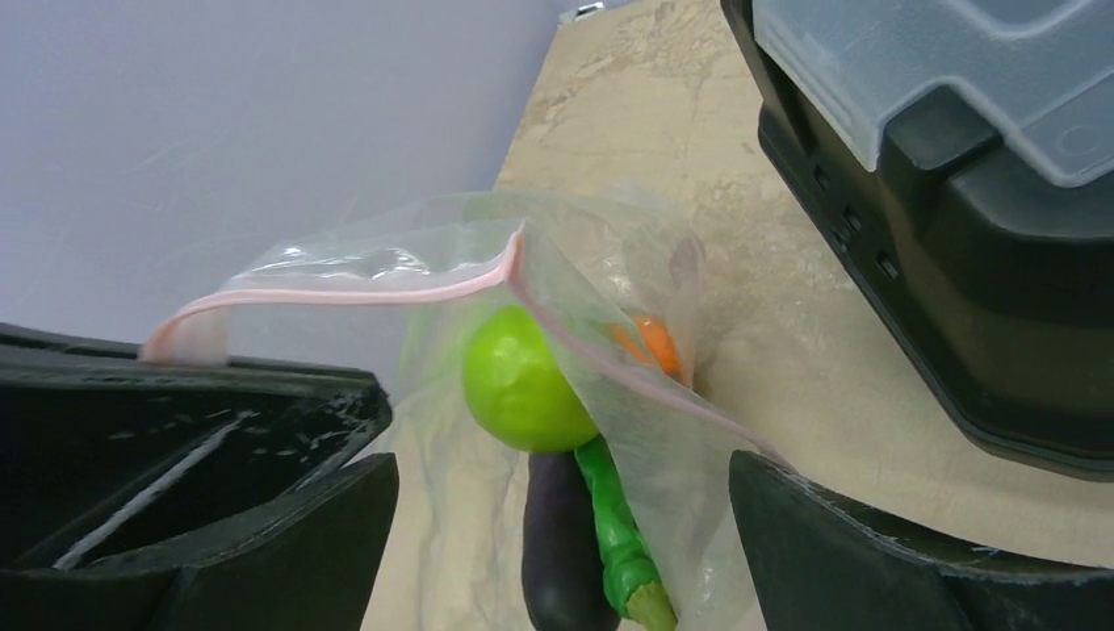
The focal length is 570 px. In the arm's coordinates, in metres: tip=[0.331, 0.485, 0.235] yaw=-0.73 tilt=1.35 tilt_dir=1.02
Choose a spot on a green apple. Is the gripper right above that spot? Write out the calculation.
Green apple: pixel (520, 397)
Spot straight below the gripper: (822, 562)
Offset right in the image ≈ -0.074 m
Offset up in the image ≈ 0.062 m
Image right, in the arm's axes = (cos(yaw), sin(yaw)) = (cos(-0.73), sin(-0.73)) = (0.745, -0.667)
Image up, in the arm's axes = (-sin(yaw), cos(yaw)) = (0.667, 0.745)
Move = offset right × image right + offset up × image up = -0.074 × (0.745, -0.667) + 0.062 × (0.667, 0.745) = (-0.014, 0.096) m
Goal = tip + move = (0.331, 0.485) + (-0.014, 0.096) = (0.317, 0.581) m
Distance to move = √((-0.014)² + 0.096²) = 0.097 m
Lined up (within 0.02 m)? 0.097 ≥ 0.02, so no
